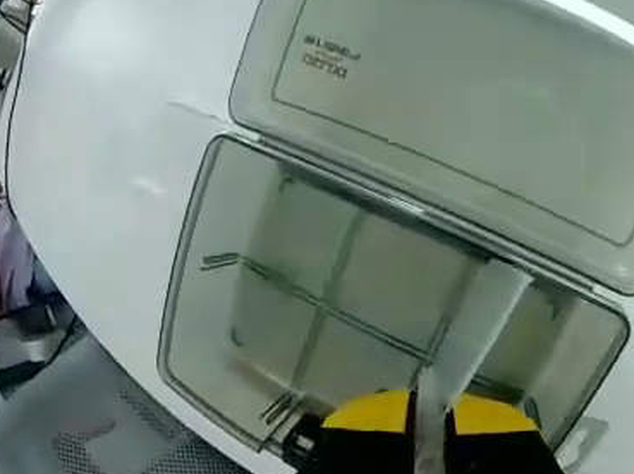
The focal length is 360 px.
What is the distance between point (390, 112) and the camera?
0.11 metres

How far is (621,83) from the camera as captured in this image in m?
0.07

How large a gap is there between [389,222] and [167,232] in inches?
5.45

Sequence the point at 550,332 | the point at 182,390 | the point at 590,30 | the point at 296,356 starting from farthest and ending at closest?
the point at 296,356 → the point at 182,390 → the point at 550,332 → the point at 590,30

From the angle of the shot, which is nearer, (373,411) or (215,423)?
(373,411)

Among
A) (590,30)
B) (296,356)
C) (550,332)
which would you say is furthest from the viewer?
(296,356)

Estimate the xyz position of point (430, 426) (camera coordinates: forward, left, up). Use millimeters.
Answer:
(96, -31, -59)

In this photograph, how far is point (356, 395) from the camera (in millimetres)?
166

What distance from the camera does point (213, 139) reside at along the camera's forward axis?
0.13 meters

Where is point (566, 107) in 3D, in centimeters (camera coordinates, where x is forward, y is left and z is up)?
(8.4, -7.2, 4.0)

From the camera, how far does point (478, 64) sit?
0.10m

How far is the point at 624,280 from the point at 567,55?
0.245ft

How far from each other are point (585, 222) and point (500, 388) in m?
0.09

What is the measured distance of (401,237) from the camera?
15.1cm

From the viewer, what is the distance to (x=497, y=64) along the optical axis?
9.2cm

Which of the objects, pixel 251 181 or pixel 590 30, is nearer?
pixel 590 30

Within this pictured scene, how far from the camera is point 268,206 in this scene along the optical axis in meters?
0.18

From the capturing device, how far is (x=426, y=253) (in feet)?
0.48

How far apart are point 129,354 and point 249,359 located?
0.12 metres

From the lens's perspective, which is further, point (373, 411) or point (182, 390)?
point (182, 390)

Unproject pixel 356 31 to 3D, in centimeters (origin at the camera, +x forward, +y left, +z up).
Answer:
(11.1, -1.0, 7.1)

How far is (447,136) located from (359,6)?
0.06 m

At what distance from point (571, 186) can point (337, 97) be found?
0.278ft
